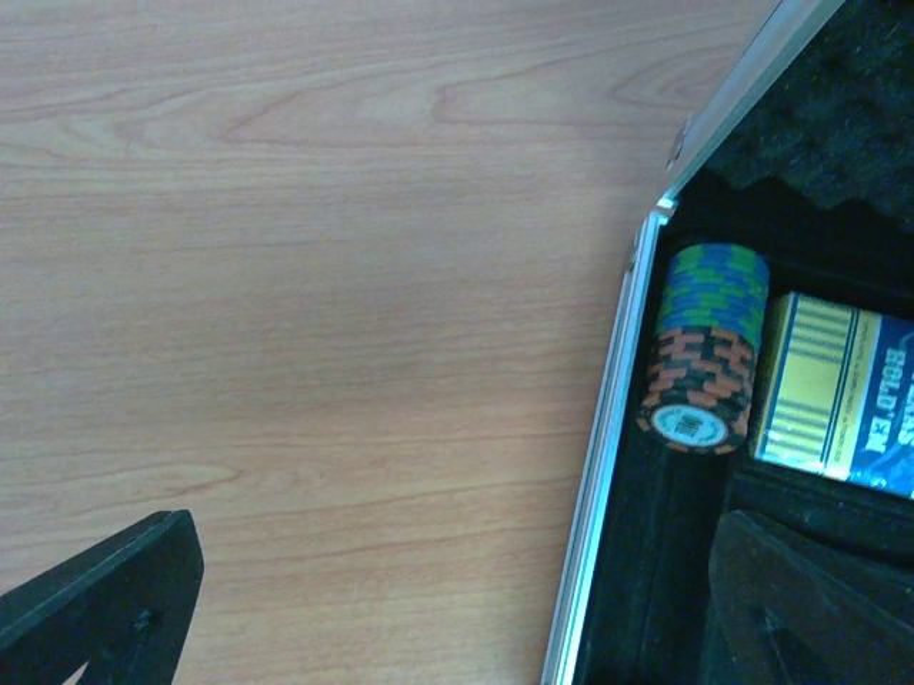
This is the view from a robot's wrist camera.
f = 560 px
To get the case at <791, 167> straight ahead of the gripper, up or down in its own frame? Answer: up
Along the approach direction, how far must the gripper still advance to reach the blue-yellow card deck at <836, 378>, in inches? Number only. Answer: 4.5
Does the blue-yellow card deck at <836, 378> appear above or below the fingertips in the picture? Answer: Above
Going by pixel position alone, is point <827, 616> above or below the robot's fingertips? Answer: Below
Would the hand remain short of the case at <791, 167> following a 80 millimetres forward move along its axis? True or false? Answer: True
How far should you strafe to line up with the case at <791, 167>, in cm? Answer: right by 12.4
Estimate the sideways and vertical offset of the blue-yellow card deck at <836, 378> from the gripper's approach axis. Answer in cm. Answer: right by 14.4, then down by 2.8
